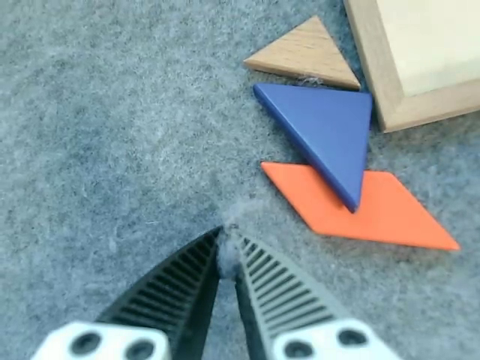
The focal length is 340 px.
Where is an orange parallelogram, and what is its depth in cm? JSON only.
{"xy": [376, 214], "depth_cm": 12.0}
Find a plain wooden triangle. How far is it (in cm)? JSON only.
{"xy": [307, 53], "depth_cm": 13.3}
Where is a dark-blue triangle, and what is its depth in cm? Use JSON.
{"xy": [326, 132], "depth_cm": 12.4}
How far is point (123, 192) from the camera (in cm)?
15.5
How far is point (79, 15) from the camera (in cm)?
17.5
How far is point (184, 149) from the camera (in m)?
0.151
